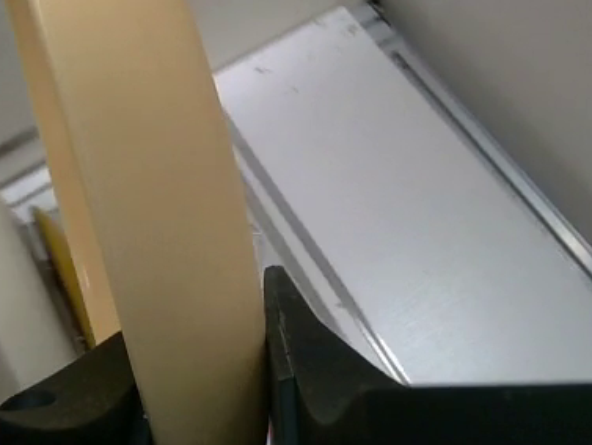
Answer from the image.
The estimated depth of the spot at <123, 27> from the camera is 7 centimetres.
Along the camera's viewing axis, the spot at <363, 332> is 49 centimetres out.
Between the spot at <123, 27> and the spot at <153, 178>, the distance is 2 centimetres.
The estimated depth of the spot at <407, 32> from the camera is 62 centimetres.
The depth offset of the spot at <566, 18> relative to the spot at <153, 178> is 37 centimetres.
The spot at <66, 80> is at a depth of 7 centimetres.
